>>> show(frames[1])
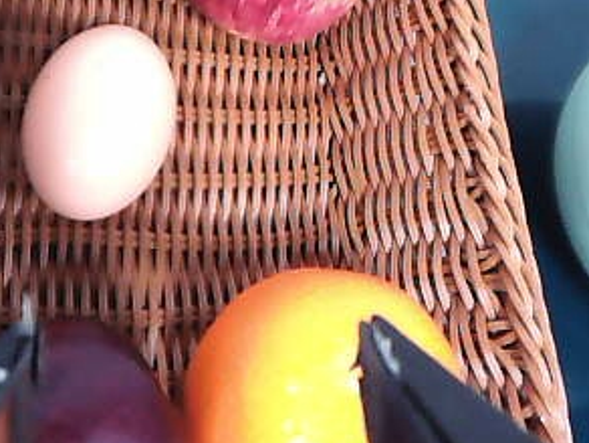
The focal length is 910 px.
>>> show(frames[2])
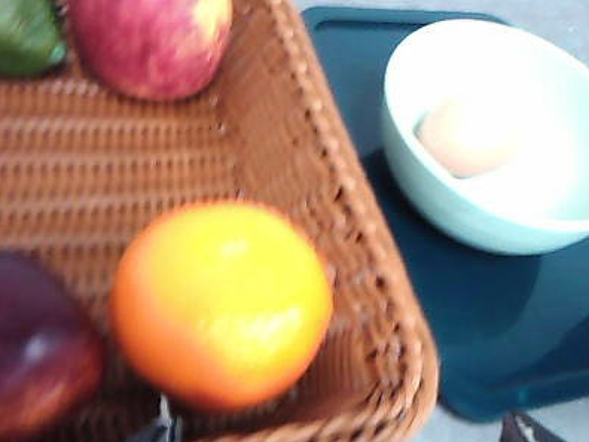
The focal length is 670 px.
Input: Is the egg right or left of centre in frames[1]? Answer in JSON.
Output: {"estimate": "left"}
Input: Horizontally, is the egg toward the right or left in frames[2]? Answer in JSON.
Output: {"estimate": "right"}
